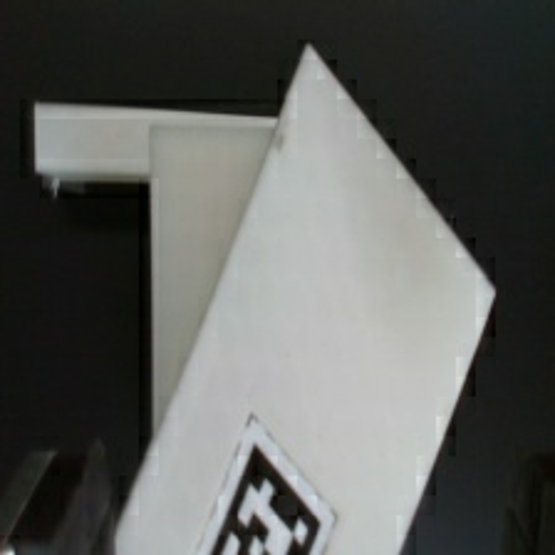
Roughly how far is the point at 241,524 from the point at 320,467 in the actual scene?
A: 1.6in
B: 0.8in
B
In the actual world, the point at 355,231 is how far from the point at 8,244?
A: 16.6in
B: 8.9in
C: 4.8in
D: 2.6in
B
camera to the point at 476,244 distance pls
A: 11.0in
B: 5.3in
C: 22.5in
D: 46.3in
A
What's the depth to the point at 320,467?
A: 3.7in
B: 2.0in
A
